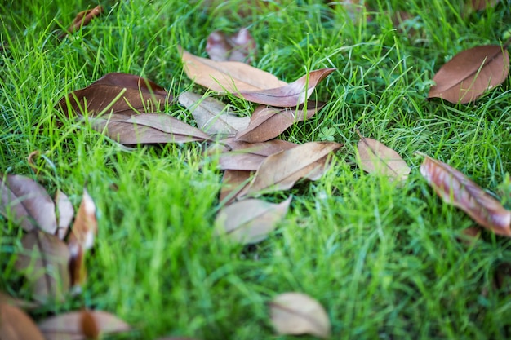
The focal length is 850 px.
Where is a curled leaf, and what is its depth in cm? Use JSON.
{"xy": [299, 315], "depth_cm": 74.5}
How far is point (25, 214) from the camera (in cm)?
82.8
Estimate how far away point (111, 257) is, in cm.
76.6
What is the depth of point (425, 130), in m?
0.963
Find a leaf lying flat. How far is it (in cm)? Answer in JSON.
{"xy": [111, 99], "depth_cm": 94.1}
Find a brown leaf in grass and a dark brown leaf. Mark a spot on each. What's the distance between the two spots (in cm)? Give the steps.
Brown leaf in grass: pixel (148, 129), depth ≈ 90.7 cm
Dark brown leaf: pixel (274, 121), depth ≈ 93.3 cm
Difference across the image ≈ 13.6 cm
Depth difference = 93.3 - 90.7 = 2.6 cm
Straight-line distance = √(difference across the image² + depth difference²) = √(13.6² + 2.6²) = 13.8 cm
